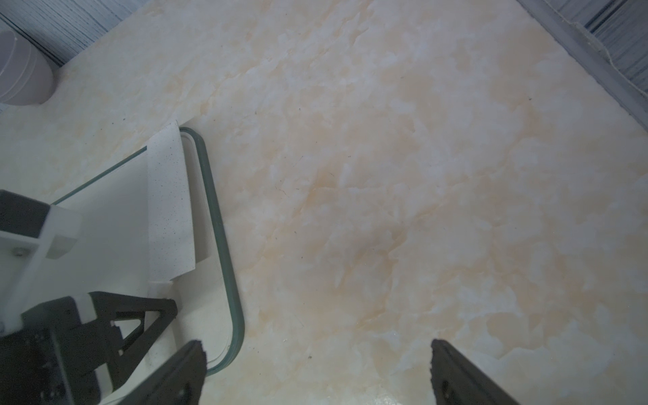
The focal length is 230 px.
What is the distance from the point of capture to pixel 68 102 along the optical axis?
384mm

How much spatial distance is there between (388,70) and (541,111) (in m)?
0.141

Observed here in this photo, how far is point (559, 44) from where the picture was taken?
207mm

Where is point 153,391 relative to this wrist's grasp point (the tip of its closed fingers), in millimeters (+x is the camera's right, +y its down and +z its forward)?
(-50, 0, -29)

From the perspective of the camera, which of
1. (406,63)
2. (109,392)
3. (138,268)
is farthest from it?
(138,268)

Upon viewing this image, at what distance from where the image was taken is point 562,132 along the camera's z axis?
7.46 inches

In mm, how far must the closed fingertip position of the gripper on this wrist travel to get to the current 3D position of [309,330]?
120

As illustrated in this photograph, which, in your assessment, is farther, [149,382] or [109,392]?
[109,392]

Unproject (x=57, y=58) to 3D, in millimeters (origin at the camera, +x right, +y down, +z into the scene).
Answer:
(-500, -266, 431)

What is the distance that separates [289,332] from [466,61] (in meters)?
0.297

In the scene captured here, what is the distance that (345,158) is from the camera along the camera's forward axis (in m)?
0.232

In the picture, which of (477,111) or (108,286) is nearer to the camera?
(477,111)

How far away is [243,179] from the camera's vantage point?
256mm

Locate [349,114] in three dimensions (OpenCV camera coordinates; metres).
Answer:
(0.031, -0.093, 0.242)

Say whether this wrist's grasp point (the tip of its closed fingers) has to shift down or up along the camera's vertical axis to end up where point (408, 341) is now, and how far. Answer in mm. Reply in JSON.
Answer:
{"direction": "down", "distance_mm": 49}

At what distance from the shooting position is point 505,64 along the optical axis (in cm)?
21.4

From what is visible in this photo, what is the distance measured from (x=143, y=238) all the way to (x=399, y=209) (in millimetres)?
292

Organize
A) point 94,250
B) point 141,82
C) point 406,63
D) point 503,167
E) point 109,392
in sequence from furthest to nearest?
point 141,82 > point 94,250 > point 406,63 > point 503,167 > point 109,392

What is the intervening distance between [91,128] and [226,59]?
0.241 meters

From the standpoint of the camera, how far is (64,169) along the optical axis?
34.2cm

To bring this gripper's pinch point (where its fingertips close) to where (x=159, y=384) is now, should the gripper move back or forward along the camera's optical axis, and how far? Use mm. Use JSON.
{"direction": "back", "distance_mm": 26}

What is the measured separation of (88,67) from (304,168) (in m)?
0.455

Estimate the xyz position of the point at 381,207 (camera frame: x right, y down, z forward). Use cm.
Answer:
(5.6, 0.0, 21.2)

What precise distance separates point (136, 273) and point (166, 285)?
0.053 m

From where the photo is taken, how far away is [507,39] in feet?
0.718

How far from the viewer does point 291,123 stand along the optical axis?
0.258 meters

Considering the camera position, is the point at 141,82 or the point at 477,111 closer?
the point at 477,111
